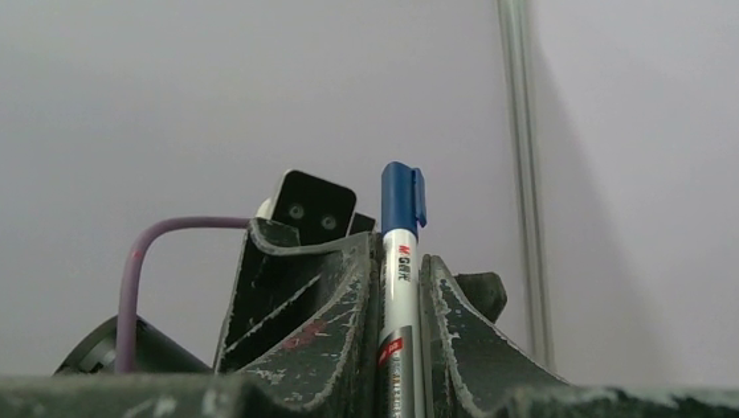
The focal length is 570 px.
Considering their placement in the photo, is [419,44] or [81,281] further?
[419,44]

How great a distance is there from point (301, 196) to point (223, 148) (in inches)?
18.17

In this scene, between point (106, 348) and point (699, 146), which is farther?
point (699, 146)

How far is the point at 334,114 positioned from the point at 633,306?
1.711 ft

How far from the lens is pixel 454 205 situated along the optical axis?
0.903m

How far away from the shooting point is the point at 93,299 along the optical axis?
66.7 cm

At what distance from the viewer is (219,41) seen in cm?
74.4

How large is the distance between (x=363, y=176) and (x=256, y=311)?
2.000ft

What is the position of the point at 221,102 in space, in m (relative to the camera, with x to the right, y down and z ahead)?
(-0.186, -0.136, 0.743)

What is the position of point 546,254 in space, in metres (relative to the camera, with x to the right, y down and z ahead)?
(0.302, 0.078, 0.959)

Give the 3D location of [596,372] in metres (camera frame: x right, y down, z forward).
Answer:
(0.362, 0.261, 0.891)

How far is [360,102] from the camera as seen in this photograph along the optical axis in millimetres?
832

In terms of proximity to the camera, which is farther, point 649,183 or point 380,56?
point 380,56

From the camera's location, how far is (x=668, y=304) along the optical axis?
77.6cm

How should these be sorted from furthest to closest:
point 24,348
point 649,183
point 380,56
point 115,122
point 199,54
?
point 380,56 > point 649,183 > point 199,54 > point 115,122 > point 24,348

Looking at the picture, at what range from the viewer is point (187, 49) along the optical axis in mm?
726

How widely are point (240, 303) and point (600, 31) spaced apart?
0.777 meters

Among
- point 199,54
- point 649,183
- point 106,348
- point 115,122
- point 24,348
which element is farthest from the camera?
point 649,183

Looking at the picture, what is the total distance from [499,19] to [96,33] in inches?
24.52

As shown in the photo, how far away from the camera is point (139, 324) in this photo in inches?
11.94

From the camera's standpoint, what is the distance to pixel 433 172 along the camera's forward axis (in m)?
0.885

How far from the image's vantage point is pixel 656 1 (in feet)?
2.439

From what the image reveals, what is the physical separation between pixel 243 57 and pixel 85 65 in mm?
182
